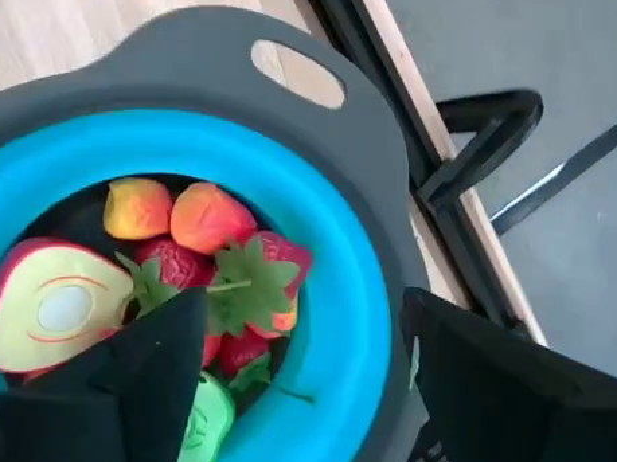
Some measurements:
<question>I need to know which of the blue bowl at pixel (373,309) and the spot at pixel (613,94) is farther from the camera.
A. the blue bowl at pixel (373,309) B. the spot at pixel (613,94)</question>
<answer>B.</answer>
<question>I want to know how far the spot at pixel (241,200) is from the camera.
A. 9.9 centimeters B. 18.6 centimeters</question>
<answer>B.</answer>
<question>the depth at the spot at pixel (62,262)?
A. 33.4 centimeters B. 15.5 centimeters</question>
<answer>B.</answer>
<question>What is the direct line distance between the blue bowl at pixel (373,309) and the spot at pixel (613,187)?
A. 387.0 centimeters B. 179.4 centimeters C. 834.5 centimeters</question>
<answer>B.</answer>
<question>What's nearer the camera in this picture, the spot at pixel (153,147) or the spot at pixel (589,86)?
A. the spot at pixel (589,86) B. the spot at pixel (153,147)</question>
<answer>B.</answer>
